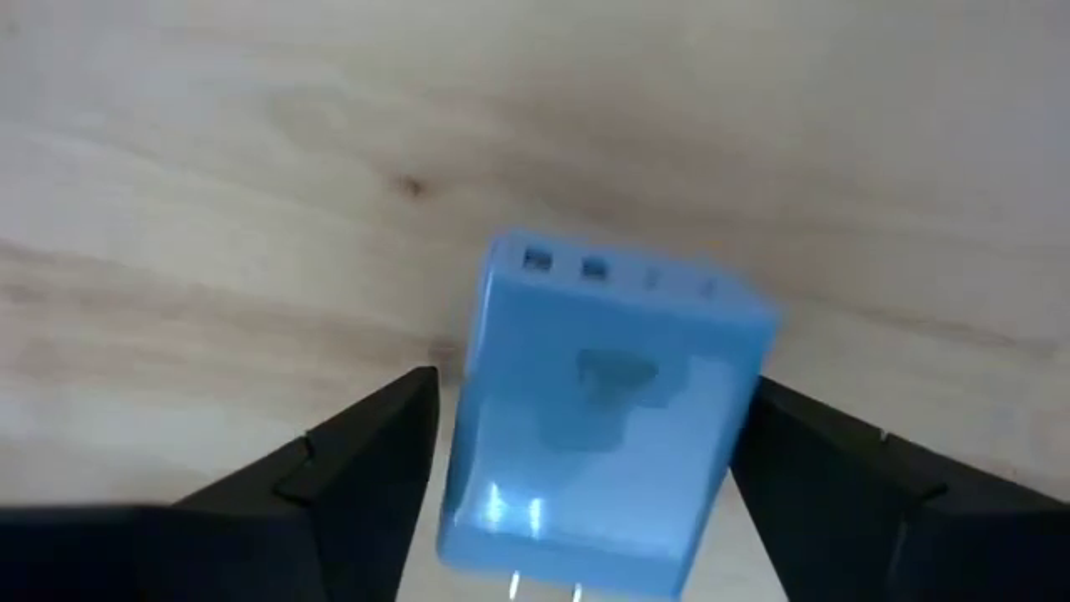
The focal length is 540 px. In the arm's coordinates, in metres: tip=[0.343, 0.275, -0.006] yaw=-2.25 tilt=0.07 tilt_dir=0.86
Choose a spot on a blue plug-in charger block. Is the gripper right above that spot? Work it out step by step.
Blue plug-in charger block: at (602, 410)
Going straight down, the gripper lands at: (585, 390)
Offset right in the picture ~ 0.002 m
Offset up in the picture ~ 0.010 m (measured in the arm's xy plane; from this camera angle, the point appears below the landing spot)
Picture right, in the arm's axes = (cos(yaw), sin(yaw)) = (cos(-2.25), sin(-2.25)) = (-0.628, -0.778)
Picture up, in the arm's axes = (-sin(yaw), cos(yaw)) = (0.778, -0.628)
Move = offset right * picture right + offset up * picture up = 0.002 * (-0.628, -0.778) + 0.010 * (0.778, -0.628) = (0.007, -0.008) m
Goal = tip + move = (0.343, 0.275) + (0.007, -0.008) = (0.350, 0.267) m
Length of the move = sqrt(0.007**2 + (-0.008)**2) = 0.011 m
Lined up (within 0.02 m)? 0.011 < 0.02, so yes
